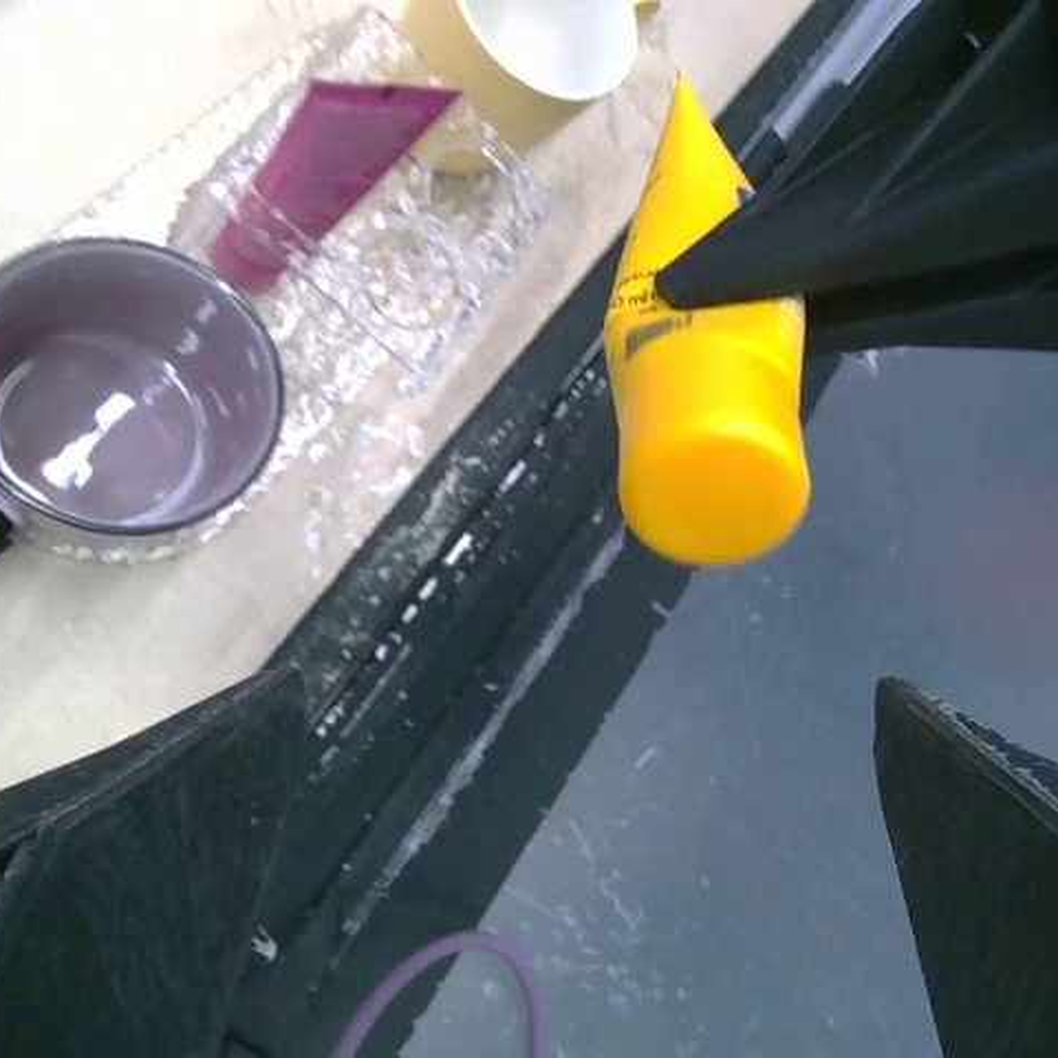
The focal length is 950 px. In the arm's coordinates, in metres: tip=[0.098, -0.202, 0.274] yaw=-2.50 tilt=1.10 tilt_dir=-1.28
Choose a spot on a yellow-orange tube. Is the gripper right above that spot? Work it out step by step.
Yellow-orange tube: pixel (702, 364)
Going straight down, the gripper lands at: (220, 677)
Offset right in the image ≈ 0.008 m
Offset up in the image ≈ 0.049 m
Image right, in the arm's axes = (cos(yaw), sin(yaw)) = (cos(-2.50), sin(-2.50)) = (-0.801, -0.598)
Image up, in the arm's axes = (-sin(yaw), cos(yaw)) = (0.598, -0.801)
Move = offset right · image right + offset up · image up = 0.008 · (-0.801, -0.598) + 0.049 · (0.598, -0.801) = (0.023, -0.044) m
Target = tip + move = (0.098, -0.202) + (0.023, -0.044) = (0.121, -0.246) m
Distance to move = √(0.023² + (-0.044)²) = 0.050 m
Lined up (within 0.02 m)? 0.050 ≥ 0.02, so no
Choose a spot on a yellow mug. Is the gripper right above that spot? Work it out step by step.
Yellow mug: pixel (534, 56)
Going straight down, the gripper lands at: (220, 677)
Offset right in the image ≈ 0.082 m
Offset up in the image ≈ 0.246 m
Image right, in the arm's axes = (cos(yaw), sin(yaw)) = (cos(-2.50), sin(-2.50)) = (-0.801, -0.598)
Image up, in the arm's axes = (-sin(yaw), cos(yaw)) = (0.598, -0.801)
Move = offset right · image right + offset up · image up = 0.082 · (-0.801, -0.598) + 0.246 · (0.598, -0.801) = (0.081, -0.246) m
Target = tip + move = (0.098, -0.202) + (0.081, -0.246) = (0.179, -0.448) m
Distance to move = √(0.081² + (-0.246)²) = 0.259 m
Lined up (within 0.02 m)? 0.259 ≥ 0.02, so no
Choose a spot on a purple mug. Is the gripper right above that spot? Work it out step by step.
Purple mug: pixel (111, 353)
Going straight down, the gripper lands at: (220, 677)
Offset right in the image ≈ -0.049 m
Offset up in the image ≈ 0.117 m
Image right, in the arm's axes = (cos(yaw), sin(yaw)) = (cos(-2.50), sin(-2.50)) = (-0.801, -0.598)
Image up, in the arm's axes = (-sin(yaw), cos(yaw)) = (0.598, -0.801)
Move = offset right · image right + offset up · image up = -0.049 · (-0.801, -0.598) + 0.117 · (0.598, -0.801) = (0.109, -0.064) m
Target = tip + move = (0.098, -0.202) + (0.109, -0.064) = (0.207, -0.266) m
Distance to move = √(0.109² + (-0.064)²) = 0.126 m
Lined up (within 0.02 m)? 0.126 ≥ 0.02, so no
